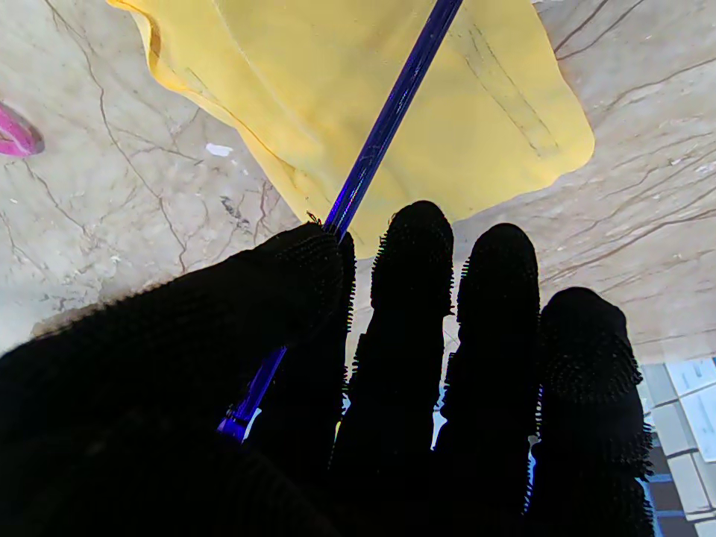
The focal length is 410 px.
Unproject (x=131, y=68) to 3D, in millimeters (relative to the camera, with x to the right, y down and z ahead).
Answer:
(-89, -79, 166)

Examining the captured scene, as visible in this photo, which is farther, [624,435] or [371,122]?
[371,122]

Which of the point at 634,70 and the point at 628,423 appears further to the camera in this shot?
the point at 634,70

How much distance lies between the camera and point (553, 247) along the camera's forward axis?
23.9cm

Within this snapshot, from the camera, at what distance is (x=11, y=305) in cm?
37.9

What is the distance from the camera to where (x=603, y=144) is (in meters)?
0.17

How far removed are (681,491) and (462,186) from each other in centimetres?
32.5

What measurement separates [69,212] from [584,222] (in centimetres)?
29.8

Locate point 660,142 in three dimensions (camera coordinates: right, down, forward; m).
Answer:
(0.129, -0.054, 0.170)

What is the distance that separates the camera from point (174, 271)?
300mm

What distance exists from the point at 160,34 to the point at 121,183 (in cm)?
9.9

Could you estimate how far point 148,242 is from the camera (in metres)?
0.27

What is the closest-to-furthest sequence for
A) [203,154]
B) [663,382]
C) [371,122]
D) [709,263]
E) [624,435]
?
1. [624,435]
2. [371,122]
3. [203,154]
4. [709,263]
5. [663,382]

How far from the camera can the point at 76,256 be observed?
293 mm

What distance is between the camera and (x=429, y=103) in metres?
0.17

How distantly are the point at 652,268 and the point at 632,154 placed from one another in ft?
0.35

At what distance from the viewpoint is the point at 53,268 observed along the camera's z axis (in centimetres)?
31.3

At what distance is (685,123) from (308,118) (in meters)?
0.15

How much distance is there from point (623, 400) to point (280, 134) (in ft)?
0.53

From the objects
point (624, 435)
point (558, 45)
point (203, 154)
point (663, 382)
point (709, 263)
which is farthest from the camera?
point (663, 382)

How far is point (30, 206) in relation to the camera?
0.25 meters

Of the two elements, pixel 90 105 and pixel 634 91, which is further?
pixel 90 105

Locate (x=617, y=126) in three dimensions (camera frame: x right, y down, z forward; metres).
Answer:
(0.107, -0.059, 0.166)
